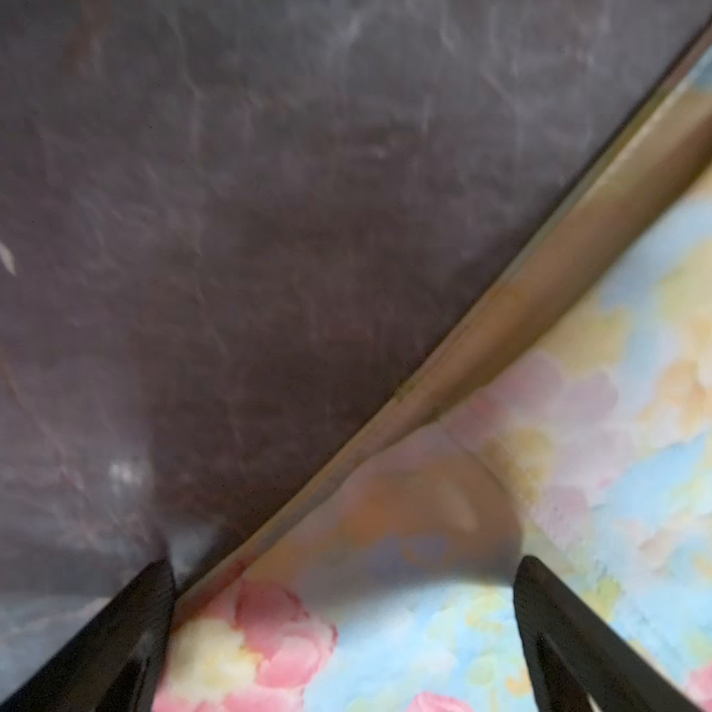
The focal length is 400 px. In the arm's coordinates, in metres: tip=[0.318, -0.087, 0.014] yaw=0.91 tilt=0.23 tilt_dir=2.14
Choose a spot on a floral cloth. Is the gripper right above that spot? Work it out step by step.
Floral cloth: at (689, 451)
Going straight down, the gripper lands at: (339, 584)
Offset right in the picture ≈ 0.085 m
Offset up in the picture ≈ 0.028 m
Picture right, in the arm's axes = (cos(yaw), sin(yaw)) = (cos(0.91), sin(0.91)) = (0.614, 0.790)
Picture up, in the arm's axes = (-sin(yaw), cos(yaw)) = (-0.790, 0.614)
Move = offset right × picture right + offset up × picture up = 0.085 × (0.614, 0.790) + 0.028 × (-0.790, 0.614) = (0.030, 0.084) m
Goal = tip + move = (0.318, -0.087) + (0.030, 0.084) = (0.348, -0.003) m
Distance to move = √(0.030² + 0.084²) = 0.089 m
Lined up (within 0.02 m)? 0.089 ≥ 0.02, so no
